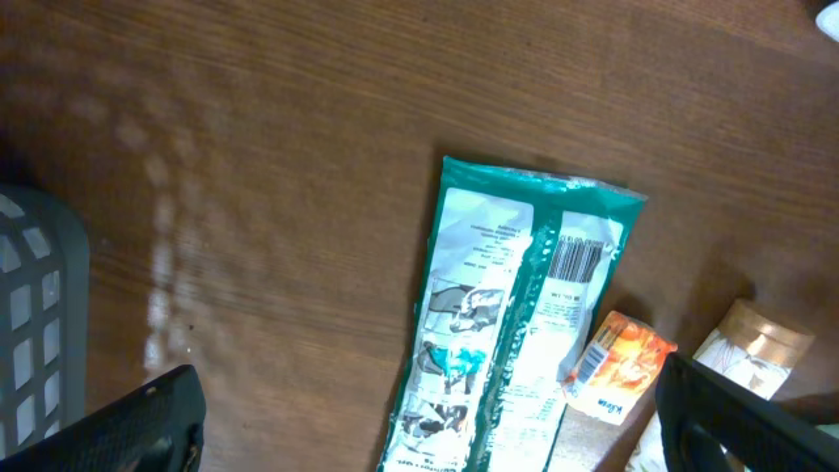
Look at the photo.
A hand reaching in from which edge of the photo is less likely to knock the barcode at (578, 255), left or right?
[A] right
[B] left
[B]
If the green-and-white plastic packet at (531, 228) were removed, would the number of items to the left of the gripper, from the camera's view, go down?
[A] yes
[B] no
[B]
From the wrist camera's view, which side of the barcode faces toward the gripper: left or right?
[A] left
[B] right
[A]
